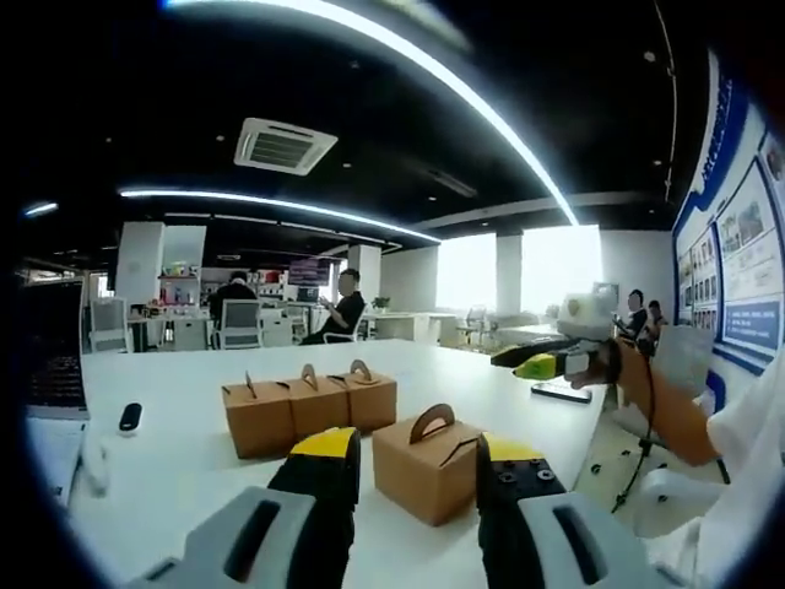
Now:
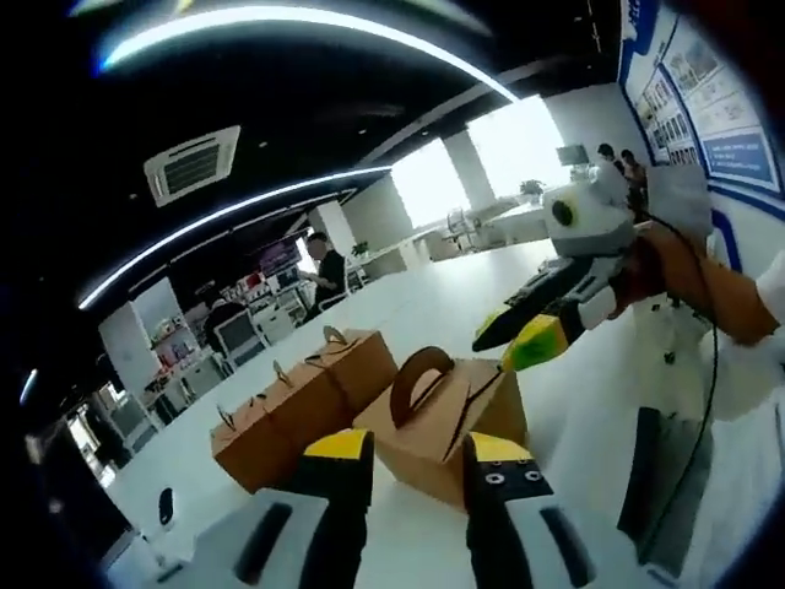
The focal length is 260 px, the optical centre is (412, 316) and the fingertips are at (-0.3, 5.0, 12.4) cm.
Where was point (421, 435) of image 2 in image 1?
[425, 451]
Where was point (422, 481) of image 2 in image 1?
[405, 493]
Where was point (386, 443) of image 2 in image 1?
[399, 449]
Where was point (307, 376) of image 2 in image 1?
[329, 388]
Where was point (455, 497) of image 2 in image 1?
[429, 514]
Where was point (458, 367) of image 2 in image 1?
[456, 425]
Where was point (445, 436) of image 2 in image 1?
[442, 456]
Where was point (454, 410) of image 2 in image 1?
[450, 446]
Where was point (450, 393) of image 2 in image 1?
[448, 437]
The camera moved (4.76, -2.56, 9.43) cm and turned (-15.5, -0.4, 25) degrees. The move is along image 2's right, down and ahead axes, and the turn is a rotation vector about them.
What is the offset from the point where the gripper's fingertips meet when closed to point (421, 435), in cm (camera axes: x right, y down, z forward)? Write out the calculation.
Same point in image 1: (425, 451)
Lens distortion: too large to triangulate
Depth ≈ 14.9 cm
Right of the camera ≈ 0.6 cm
Down from the camera ≈ 7.3 cm
Offset = (right, down, depth) - fingertips = (0.6, 7.3, 14.9) - (-0.3, 5.0, 12.4) = (0.9, 2.3, 2.5) cm
Between the fingers? no
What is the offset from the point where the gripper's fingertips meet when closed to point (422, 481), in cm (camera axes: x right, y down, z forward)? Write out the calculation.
Same point in image 1: (405, 493)
Lens distortion: large, but it has little effect on this depth
Corrected for the turn = (405, 493) rotated by (15.5, 0.4, -25) degrees = (460, 394)
Shift in y = 394 - 481 = -87 px
Pixels from centre = 394 - 316 = 78 px
Depth = (focal length × move down - pixels from centre × move ahead) / shift = (260 × (-2.56) - 78 × 9.43) / (-87) = (-665.6 - 735.54) / (-87) = -1401.14 / (-87) = 16.1 cm
Right of the camera ≈ 0.8 cm
Down from the camera ≈ 12.0 cm
Offset = (right, down, depth) - fingertips = (0.8, 12.0, 16.1) - (-0.3, 5.0, 12.4) = (1.1, 7.0, 3.7) cm
Between the fingers? no
